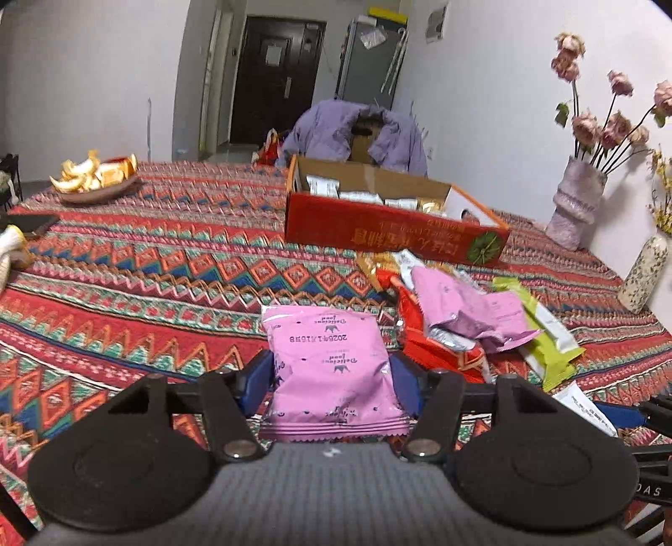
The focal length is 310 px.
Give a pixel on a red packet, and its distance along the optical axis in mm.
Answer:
(437, 349), 207 mm

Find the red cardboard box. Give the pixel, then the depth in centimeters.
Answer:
[395, 235], 40.1 centimeters

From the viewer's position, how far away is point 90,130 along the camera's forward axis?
6.722ft

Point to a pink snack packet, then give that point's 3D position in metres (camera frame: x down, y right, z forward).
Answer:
(332, 370), at (0.041, -0.001, 0.140)

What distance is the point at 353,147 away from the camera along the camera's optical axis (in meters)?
1.269

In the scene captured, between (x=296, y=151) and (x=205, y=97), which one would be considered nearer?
(x=296, y=151)

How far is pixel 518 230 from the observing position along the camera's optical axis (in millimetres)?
675

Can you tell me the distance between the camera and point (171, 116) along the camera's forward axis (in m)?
2.179

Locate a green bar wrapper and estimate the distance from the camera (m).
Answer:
(546, 349), 0.266 m

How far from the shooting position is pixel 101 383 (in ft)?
0.575

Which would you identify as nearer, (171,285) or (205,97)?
(171,285)

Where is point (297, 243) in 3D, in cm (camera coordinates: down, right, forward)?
(-4.7, -4.7, 40.0)

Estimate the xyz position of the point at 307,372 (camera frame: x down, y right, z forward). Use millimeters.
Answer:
(42, -12, 139)

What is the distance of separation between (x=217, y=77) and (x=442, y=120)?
304.8 centimetres

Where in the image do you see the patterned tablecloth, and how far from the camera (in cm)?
(147, 294), 26.6 cm

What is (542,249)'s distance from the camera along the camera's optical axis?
59.2cm

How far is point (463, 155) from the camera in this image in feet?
4.841

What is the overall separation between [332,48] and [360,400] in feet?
16.107

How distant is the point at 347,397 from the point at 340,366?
15mm

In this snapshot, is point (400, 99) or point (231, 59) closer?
point (400, 99)

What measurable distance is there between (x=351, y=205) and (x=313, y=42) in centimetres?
466.2

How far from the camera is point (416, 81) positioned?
2.118 metres
